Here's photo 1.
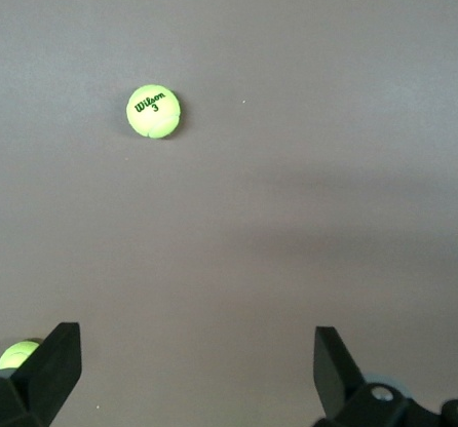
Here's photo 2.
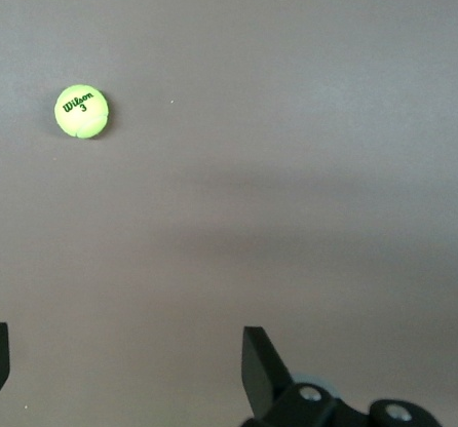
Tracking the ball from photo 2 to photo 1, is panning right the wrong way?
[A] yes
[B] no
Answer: B
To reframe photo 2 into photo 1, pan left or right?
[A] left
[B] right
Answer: A
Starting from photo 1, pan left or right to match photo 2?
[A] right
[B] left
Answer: A
